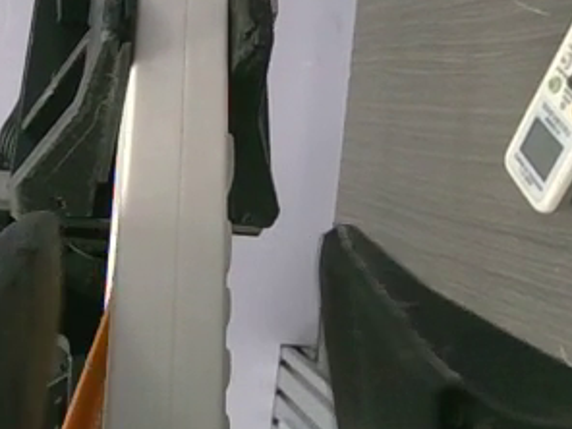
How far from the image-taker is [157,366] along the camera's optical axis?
0.439 feet

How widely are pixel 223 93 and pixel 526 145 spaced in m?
0.33

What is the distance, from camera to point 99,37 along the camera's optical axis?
0.16m

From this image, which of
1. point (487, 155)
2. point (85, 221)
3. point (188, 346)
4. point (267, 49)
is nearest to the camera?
point (188, 346)

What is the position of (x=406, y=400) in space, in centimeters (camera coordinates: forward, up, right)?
(9.5, -2.0, 1.3)

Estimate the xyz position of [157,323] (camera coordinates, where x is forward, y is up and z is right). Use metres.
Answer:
(0.137, -0.018, -0.021)

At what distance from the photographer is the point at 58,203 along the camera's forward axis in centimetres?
20.9

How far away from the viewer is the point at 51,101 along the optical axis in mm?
210

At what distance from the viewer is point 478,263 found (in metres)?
0.54

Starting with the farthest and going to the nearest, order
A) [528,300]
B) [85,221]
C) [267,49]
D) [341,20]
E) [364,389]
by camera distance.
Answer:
1. [341,20]
2. [528,300]
3. [85,221]
4. [267,49]
5. [364,389]

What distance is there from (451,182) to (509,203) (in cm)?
6.7

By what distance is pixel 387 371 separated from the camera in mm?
103

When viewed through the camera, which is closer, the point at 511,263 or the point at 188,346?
the point at 188,346

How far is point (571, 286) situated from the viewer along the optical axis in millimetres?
454

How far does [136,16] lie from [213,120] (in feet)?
0.08

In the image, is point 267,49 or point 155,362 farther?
point 267,49

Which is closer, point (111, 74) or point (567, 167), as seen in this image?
point (111, 74)

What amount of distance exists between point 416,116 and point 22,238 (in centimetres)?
51.1

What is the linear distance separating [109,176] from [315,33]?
0.62 meters

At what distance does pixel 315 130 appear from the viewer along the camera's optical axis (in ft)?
2.64

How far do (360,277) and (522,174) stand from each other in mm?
361

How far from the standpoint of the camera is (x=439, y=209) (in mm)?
581

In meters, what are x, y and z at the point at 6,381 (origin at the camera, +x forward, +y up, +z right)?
(0.113, -0.023, -0.038)
